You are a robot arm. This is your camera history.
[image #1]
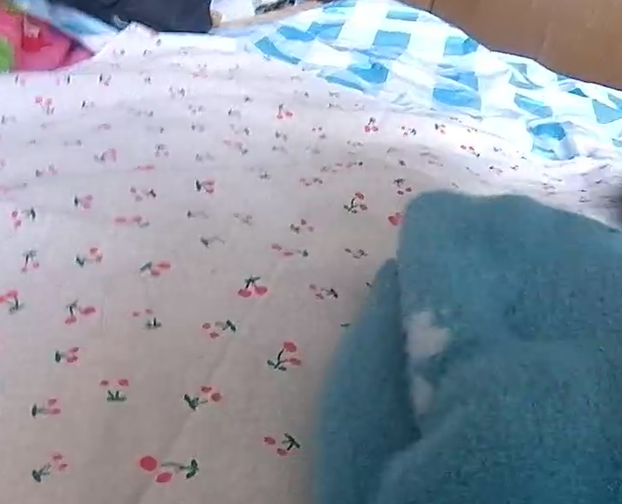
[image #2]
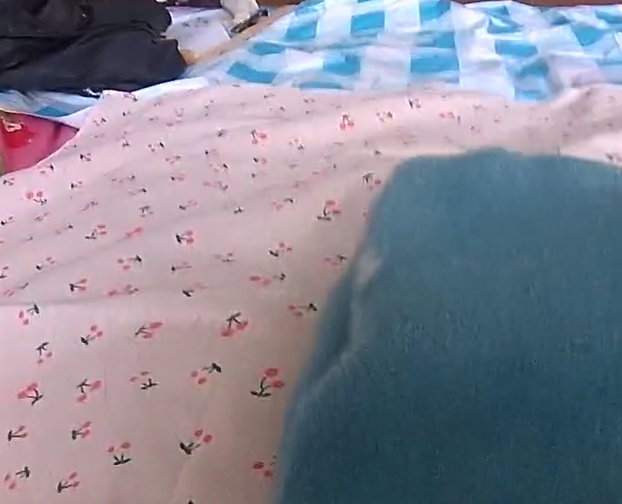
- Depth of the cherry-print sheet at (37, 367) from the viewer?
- 0.317 m.
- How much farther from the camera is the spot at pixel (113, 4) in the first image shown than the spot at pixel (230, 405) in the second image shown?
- 0.416 m.
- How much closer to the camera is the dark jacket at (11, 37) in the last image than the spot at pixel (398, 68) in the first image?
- 0.137 m.
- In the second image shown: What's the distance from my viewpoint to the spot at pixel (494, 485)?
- 0.153 m.
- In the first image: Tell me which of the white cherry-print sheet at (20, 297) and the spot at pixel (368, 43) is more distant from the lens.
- The spot at pixel (368, 43).
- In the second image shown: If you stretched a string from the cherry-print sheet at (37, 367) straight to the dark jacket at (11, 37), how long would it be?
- 0.488 m.
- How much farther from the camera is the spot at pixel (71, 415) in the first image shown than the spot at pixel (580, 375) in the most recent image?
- 0.033 m.
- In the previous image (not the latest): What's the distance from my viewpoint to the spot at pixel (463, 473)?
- 0.145 m.
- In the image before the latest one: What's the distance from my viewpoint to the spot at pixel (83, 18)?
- 0.650 m.
